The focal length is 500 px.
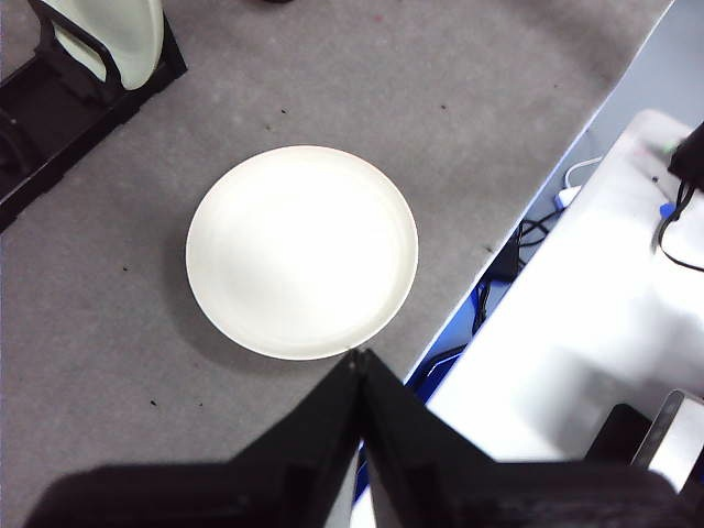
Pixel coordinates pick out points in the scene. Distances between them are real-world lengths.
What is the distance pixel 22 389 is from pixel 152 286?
12.9 centimetres

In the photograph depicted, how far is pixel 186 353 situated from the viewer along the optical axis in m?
0.42

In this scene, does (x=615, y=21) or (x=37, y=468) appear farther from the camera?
(x=615, y=21)

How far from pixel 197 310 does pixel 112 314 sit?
0.07 metres

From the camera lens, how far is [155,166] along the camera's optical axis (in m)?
0.48

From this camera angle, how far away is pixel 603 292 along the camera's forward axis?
0.45 m

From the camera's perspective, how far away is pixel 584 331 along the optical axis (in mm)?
437

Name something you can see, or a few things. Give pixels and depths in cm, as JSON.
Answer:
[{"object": "white desk", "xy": [594, 330], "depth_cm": 43.8}]

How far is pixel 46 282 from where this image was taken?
0.44 metres

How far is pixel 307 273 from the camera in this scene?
444mm

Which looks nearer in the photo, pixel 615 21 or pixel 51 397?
pixel 51 397

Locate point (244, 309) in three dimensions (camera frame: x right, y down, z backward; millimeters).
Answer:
(-99, 38, -426)

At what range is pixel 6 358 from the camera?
0.42 meters

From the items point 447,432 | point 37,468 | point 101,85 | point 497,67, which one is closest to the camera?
point 447,432

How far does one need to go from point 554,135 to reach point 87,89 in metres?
0.47

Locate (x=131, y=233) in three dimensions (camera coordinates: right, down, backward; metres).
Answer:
(-0.210, -0.028, -0.460)

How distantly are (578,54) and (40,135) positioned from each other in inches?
22.02

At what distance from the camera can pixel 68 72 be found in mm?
496
